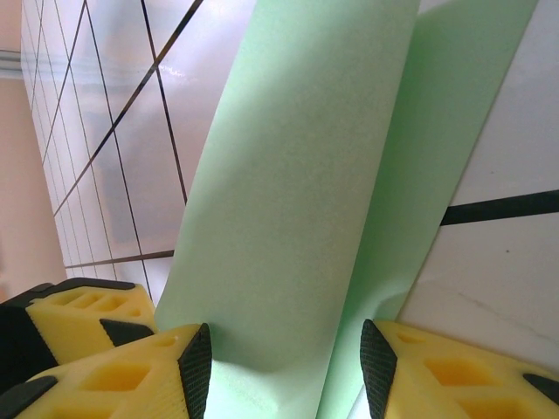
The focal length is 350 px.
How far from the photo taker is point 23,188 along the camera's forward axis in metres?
0.662

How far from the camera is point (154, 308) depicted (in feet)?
0.397

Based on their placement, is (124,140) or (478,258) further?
(124,140)

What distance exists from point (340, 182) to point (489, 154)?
3.1 centimetres

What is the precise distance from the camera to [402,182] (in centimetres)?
8.3

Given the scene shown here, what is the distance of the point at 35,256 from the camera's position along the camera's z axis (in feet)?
2.152

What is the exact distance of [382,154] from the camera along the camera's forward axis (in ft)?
0.283

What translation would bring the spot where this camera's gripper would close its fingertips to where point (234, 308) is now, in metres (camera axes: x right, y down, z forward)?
(-0.014, -0.008, 0.001)

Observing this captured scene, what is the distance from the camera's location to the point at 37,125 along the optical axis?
1.981ft

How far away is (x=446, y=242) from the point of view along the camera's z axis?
7.7cm

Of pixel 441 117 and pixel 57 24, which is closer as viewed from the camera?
pixel 441 117

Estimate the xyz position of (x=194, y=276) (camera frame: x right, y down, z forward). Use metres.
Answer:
(-0.024, 0.018, 0.097)

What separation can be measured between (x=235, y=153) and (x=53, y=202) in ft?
2.170

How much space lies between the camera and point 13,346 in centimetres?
13.6

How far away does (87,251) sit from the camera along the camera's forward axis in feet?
1.424

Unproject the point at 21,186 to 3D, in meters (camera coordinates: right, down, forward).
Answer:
(-0.499, -0.052, 0.661)

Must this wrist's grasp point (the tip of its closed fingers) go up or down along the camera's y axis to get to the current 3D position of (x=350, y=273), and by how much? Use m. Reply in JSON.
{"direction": "up", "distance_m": 0.019}

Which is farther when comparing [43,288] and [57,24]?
[57,24]

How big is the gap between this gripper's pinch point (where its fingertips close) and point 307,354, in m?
0.008

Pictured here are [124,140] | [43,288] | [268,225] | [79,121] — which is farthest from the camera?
[79,121]

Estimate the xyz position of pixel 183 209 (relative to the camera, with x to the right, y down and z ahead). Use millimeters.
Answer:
(-51, -2, 183)

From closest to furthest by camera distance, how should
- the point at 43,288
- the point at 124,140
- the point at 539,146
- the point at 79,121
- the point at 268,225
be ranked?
the point at 539,146, the point at 268,225, the point at 43,288, the point at 124,140, the point at 79,121

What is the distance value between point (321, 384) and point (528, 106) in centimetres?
8.7

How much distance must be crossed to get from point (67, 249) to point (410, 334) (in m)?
0.635

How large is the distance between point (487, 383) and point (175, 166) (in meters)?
0.161

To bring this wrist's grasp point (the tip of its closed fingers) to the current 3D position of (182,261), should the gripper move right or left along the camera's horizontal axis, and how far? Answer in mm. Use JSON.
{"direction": "left", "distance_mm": 29}
